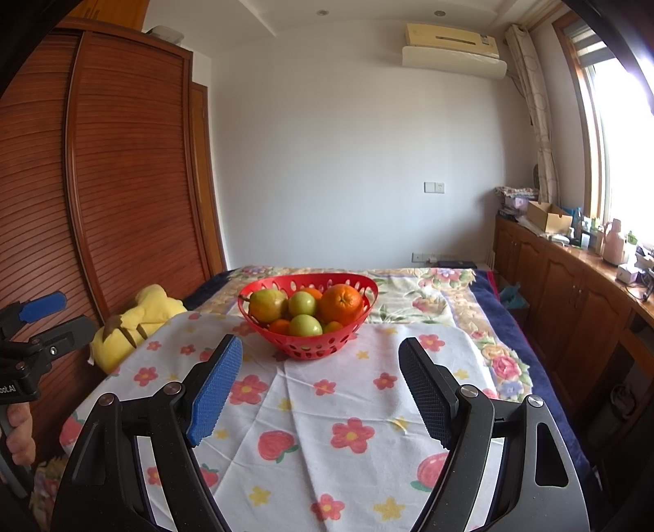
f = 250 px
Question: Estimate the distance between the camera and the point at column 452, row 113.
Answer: The scene depth at the point at column 452, row 113 is 59.1 in.

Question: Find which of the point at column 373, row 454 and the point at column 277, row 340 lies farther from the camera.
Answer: Out of the point at column 373, row 454 and the point at column 277, row 340, the one further from the camera is the point at column 277, row 340.

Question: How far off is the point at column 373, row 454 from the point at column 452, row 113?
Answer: A straight line from the point at column 452, row 113 to the point at column 373, row 454 would be 85.2 in long.

